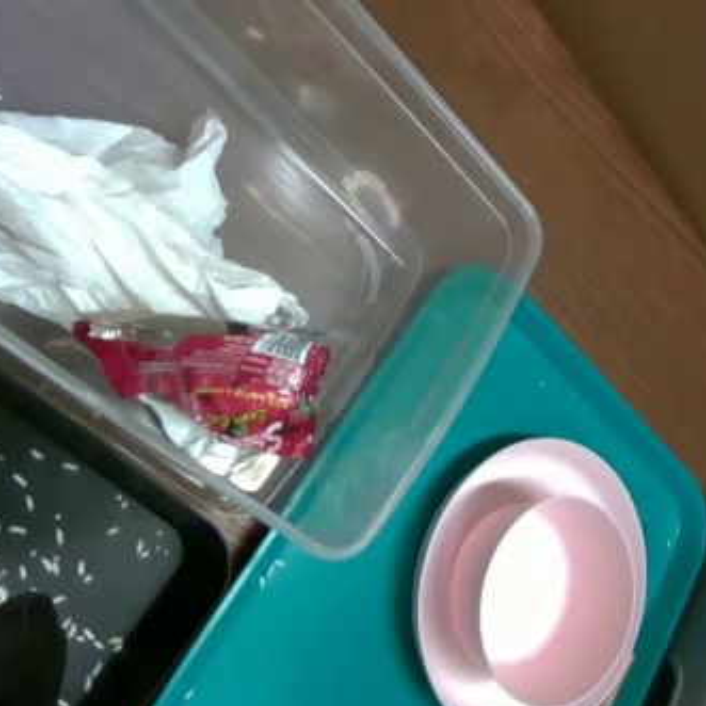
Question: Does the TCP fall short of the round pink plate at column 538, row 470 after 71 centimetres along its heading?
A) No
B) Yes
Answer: A

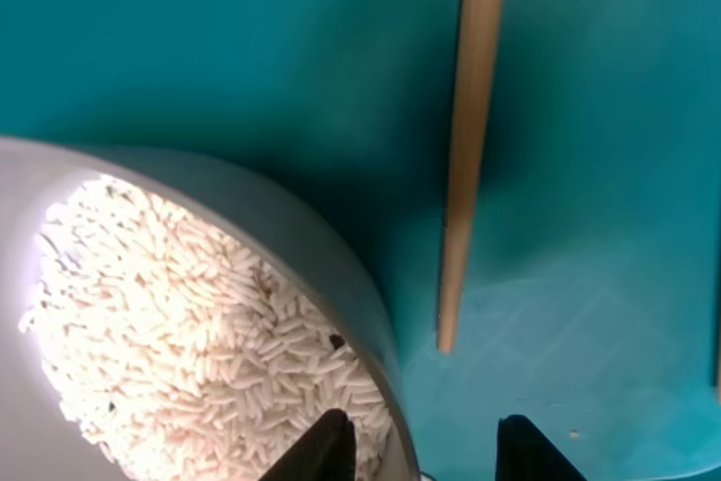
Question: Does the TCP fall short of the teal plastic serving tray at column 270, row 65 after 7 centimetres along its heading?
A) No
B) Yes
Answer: A

